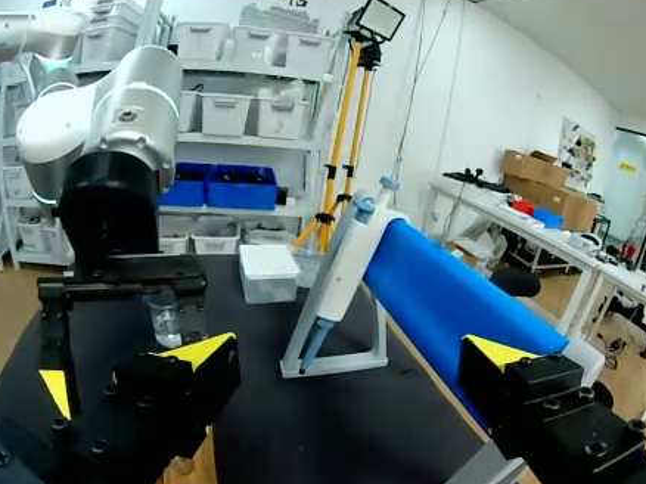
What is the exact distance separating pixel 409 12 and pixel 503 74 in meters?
1.253

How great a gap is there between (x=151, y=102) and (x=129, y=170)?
13.3 centimetres

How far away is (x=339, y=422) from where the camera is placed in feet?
1.155

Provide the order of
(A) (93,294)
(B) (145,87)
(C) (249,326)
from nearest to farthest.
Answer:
(A) (93,294) → (B) (145,87) → (C) (249,326)

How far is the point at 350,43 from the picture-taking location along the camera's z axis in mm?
1494

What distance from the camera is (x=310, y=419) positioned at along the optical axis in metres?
0.353

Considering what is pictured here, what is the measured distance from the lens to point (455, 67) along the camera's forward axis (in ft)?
7.709

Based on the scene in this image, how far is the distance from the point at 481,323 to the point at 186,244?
1956mm

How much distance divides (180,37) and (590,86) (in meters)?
5.070

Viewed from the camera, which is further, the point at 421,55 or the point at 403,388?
the point at 421,55

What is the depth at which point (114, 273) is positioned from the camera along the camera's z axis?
180 mm

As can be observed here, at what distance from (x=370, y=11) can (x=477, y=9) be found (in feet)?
6.143

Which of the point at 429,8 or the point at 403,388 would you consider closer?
the point at 403,388

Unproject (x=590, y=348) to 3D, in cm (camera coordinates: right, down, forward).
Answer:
(12.4, 5.3, 9.9)

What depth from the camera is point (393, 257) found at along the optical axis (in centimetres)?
26.1

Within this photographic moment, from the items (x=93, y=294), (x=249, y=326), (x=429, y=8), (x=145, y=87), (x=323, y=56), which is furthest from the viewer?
(x=429, y=8)

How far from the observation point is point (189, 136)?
5.153ft

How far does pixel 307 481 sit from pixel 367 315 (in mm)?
362

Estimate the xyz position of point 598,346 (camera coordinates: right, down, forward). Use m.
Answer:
(2.084, 0.846, 1.589)

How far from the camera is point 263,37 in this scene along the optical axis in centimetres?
148.6

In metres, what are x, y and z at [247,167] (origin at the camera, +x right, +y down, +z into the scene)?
(-0.566, -0.543, 2.205)

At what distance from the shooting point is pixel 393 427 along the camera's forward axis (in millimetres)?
347

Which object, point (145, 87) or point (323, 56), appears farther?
point (323, 56)
